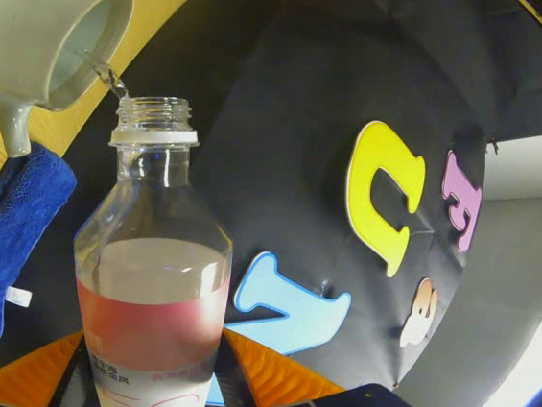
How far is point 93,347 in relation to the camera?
89mm

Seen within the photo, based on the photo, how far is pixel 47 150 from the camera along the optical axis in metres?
0.22

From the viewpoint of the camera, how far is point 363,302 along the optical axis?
2.269 ft

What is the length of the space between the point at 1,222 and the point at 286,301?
1.626ft

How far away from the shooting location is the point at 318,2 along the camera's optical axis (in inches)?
21.40

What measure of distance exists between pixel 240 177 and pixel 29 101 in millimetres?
435

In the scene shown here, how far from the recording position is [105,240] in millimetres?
82

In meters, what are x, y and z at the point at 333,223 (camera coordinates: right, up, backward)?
(0.130, -0.044, -0.615)

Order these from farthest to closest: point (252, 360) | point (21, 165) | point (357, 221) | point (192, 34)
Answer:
point (357, 221)
point (192, 34)
point (21, 165)
point (252, 360)

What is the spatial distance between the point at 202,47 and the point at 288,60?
0.17 metres

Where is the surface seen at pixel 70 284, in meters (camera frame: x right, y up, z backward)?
(-0.286, -0.143, -0.364)

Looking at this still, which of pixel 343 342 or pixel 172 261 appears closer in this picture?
pixel 172 261

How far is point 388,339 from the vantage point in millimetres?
799

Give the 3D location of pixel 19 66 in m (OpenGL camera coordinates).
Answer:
(-0.075, 0.053, -0.063)

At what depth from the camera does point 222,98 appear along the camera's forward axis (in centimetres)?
51.1

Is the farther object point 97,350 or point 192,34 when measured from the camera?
point 192,34

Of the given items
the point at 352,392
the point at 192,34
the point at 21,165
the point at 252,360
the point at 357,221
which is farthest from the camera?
the point at 357,221

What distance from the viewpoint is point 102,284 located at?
78mm

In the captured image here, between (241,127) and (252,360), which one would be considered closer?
(252,360)

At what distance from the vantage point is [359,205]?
0.63 meters

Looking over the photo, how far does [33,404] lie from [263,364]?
8.6 cm

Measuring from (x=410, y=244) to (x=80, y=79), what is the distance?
0.84 meters

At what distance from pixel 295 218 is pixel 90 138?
38.7 cm
